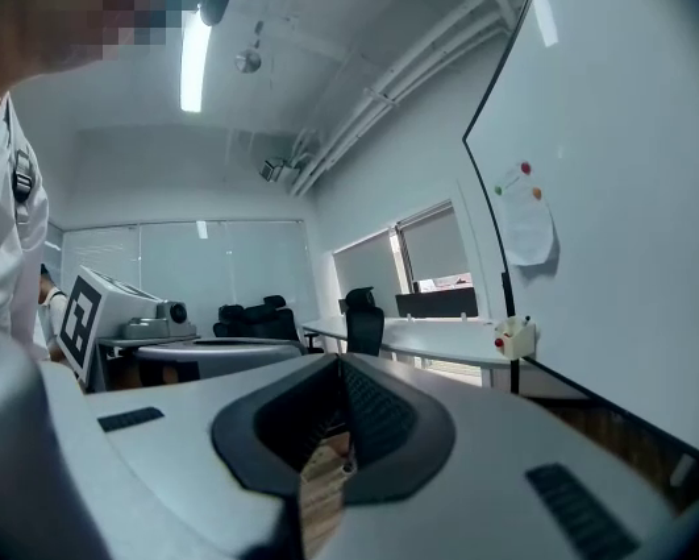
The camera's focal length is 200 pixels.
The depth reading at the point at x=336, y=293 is 10.4 ft.
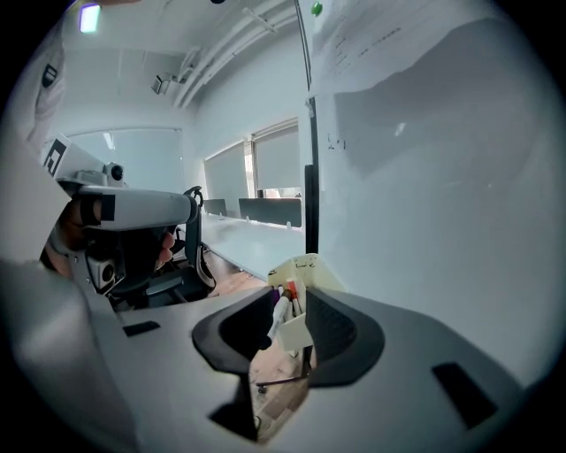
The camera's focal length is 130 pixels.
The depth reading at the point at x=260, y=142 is 4.6 ft.
